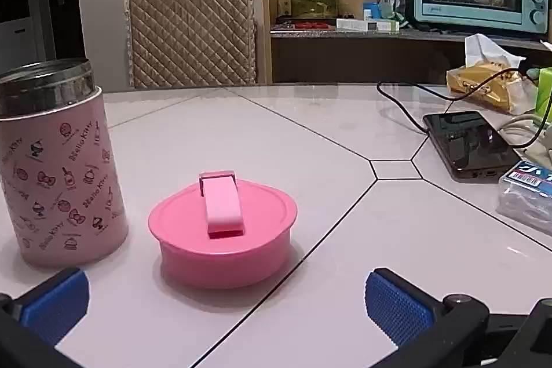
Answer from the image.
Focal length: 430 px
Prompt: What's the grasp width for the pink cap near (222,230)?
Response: ~8.0 cm.

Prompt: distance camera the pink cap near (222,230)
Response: ~24.2 cm.

